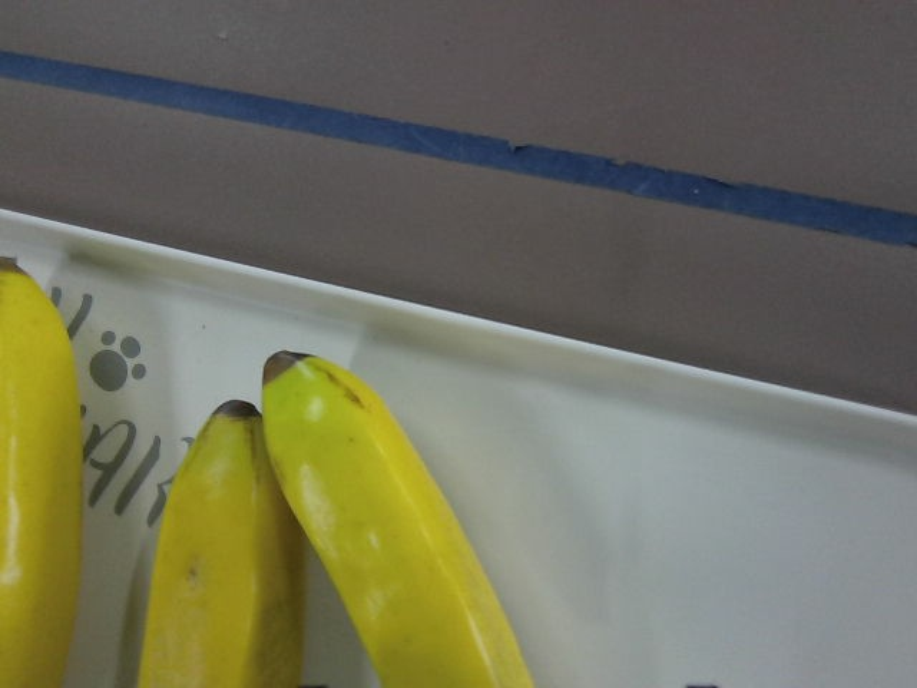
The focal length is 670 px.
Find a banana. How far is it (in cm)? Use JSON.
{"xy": [380, 523], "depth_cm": 15.5}
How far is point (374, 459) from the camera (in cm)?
16.1
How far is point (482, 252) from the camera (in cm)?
20.5
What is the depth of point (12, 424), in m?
0.183
